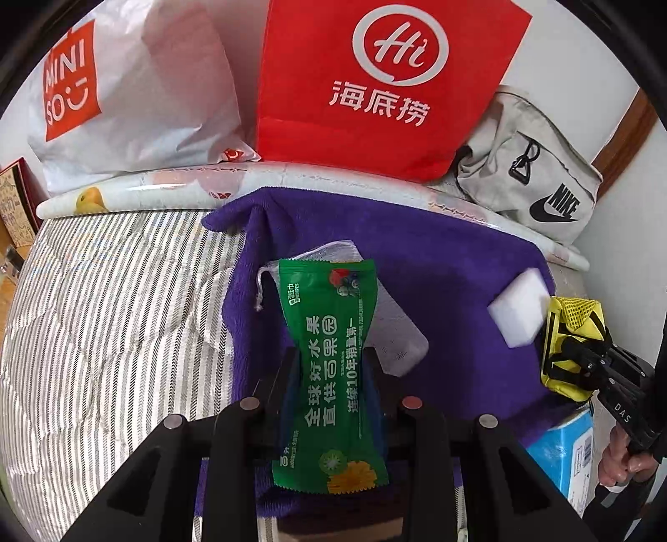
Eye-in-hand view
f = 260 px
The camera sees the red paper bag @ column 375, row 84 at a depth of 17.2 centimeters.
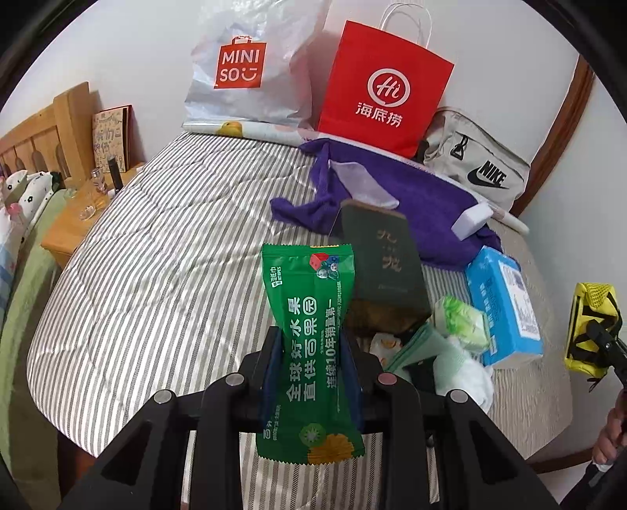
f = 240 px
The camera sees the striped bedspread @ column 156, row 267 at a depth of 21.2 centimeters.
